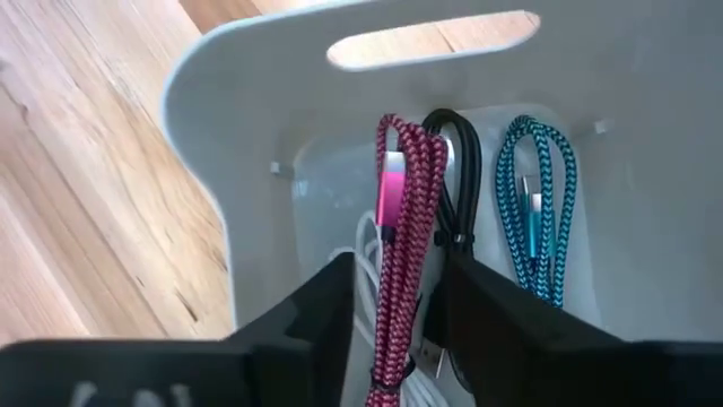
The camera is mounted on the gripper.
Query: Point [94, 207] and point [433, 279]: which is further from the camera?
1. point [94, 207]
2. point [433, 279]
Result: 1.
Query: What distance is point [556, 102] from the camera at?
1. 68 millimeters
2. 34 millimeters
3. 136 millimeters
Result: 3.
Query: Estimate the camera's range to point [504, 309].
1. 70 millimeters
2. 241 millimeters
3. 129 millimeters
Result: 1.
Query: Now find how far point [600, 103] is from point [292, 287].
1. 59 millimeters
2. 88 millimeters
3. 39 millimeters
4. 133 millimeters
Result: 4.
